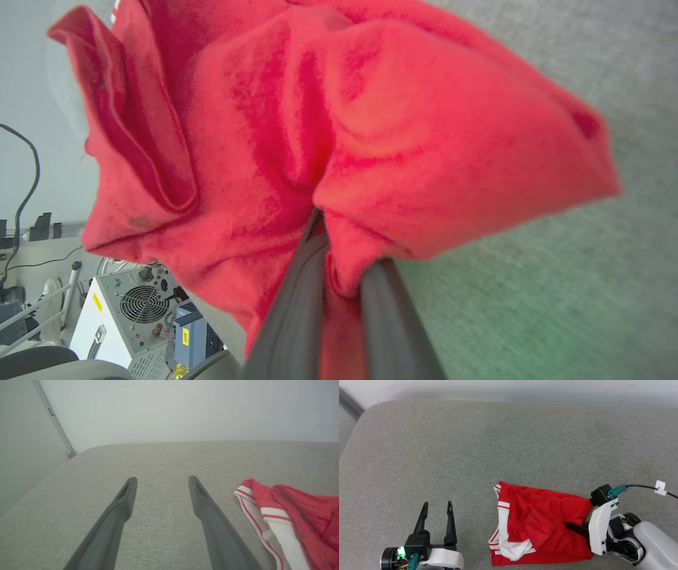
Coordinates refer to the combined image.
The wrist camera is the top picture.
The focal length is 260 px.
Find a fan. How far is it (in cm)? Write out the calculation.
Location: (137, 306)
Endpoints: (129, 289), (157, 320)
Span in pixels = sqrt((157 - 129)**2 + (320 - 289)**2) = 42 px
Real span ~ 11.8 cm
Distance = focal length * real span / span in pixels = 260 * 11.8 / 42 = 73.0 cm
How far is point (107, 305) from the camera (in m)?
0.641
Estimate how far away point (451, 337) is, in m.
0.089
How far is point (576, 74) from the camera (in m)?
0.071
